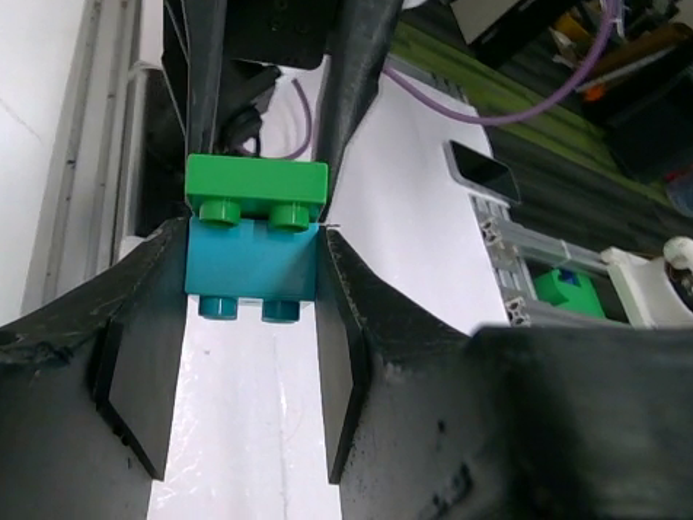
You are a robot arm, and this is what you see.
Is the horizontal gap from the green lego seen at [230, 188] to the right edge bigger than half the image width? Yes
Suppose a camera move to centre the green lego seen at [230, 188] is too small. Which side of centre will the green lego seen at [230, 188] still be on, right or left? Left
